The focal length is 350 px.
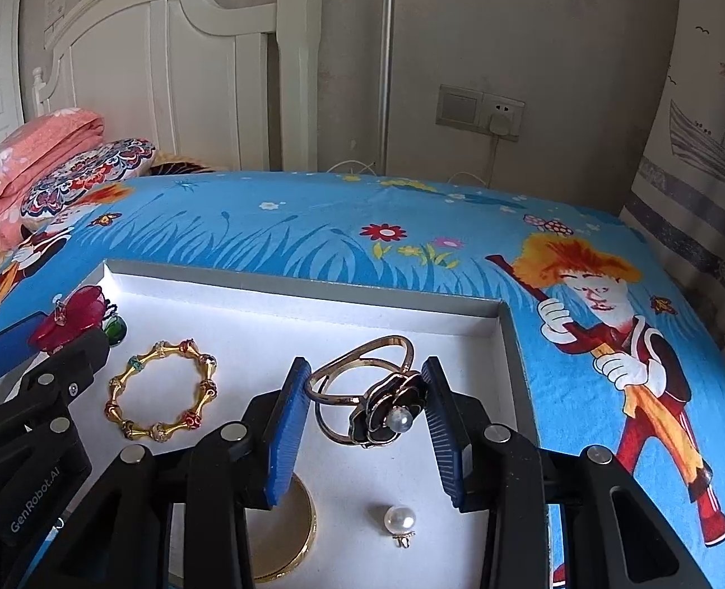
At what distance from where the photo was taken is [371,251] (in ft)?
0.958

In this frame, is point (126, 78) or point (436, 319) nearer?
point (436, 319)

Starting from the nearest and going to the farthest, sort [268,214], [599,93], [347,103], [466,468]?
1. [466,468]
2. [268,214]
3. [599,93]
4. [347,103]

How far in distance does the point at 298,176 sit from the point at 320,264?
0.188m

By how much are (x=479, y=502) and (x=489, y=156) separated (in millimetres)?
727

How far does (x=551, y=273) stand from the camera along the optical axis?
278mm

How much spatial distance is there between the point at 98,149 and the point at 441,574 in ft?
3.349

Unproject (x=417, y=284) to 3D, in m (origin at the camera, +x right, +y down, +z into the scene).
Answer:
(0.042, -0.007, 0.260)

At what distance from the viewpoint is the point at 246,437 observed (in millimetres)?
73

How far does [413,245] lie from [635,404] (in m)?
0.226

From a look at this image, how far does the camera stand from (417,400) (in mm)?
106

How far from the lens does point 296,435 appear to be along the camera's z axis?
9.2cm

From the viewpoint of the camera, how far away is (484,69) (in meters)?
0.553

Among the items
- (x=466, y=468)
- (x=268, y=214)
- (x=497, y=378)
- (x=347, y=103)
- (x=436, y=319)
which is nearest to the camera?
(x=466, y=468)

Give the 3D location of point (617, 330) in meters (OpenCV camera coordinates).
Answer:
(0.206, 0.031, 0.223)

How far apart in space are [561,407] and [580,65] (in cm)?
67.5

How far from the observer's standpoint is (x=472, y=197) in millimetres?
394

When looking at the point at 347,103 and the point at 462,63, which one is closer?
the point at 462,63

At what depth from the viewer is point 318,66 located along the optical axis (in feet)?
2.119

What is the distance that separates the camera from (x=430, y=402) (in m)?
0.101

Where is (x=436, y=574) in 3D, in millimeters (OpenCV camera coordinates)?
(30, 118, 108)

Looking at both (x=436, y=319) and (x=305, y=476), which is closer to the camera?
(x=305, y=476)

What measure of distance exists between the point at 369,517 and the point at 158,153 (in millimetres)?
1063
